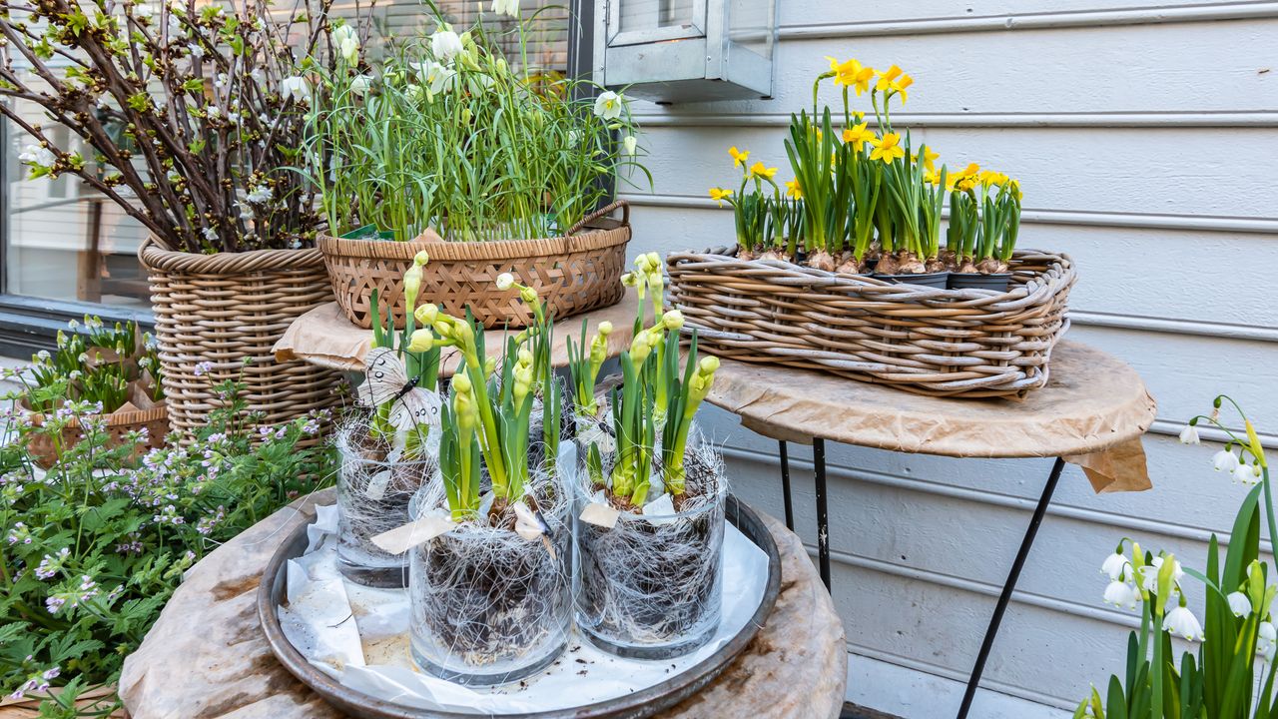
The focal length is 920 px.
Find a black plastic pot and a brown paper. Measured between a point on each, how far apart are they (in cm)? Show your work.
Black plastic pot: at (918, 279), depth ≈ 122.9 cm
Brown paper: at (946, 426), depth ≈ 105.6 cm
Difference across the image ≈ 18.6 cm
Depth difference = 122.9 - 105.6 = 17.3 cm
Straight-line distance = √(difference across the image² + depth difference²) = √(18.6² + 17.3²) = 25.4 cm
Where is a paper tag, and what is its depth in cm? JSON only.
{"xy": [413, 533], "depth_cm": 83.5}
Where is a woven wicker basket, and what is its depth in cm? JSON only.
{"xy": [879, 323], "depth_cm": 115.4}
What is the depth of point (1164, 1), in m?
1.51
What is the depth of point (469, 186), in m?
1.38
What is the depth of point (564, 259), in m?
1.34
